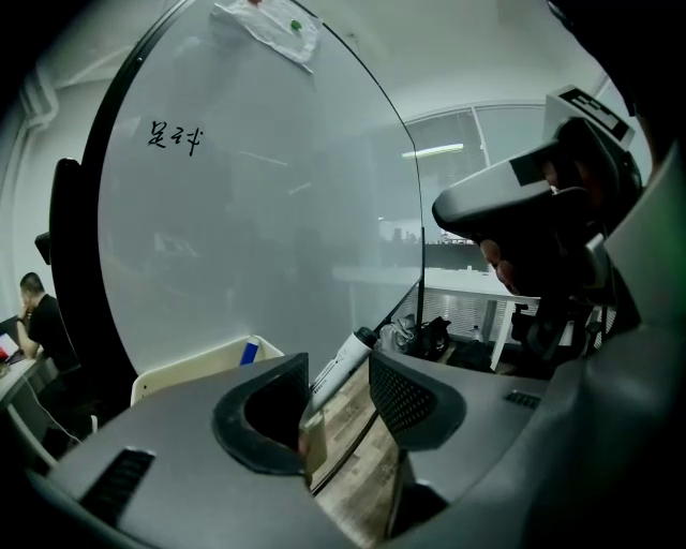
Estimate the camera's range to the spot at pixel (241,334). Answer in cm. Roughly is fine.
Roughly 14 cm from the viewpoint.
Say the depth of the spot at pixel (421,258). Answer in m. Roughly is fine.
Looks like 0.94 m.
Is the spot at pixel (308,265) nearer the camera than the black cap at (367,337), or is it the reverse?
The black cap at (367,337) is closer to the camera.
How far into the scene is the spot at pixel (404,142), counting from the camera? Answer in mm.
Somewhere near 656 mm.
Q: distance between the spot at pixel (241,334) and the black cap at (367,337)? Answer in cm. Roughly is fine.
Straight line: 12 cm.
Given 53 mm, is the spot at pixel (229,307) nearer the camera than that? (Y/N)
N.
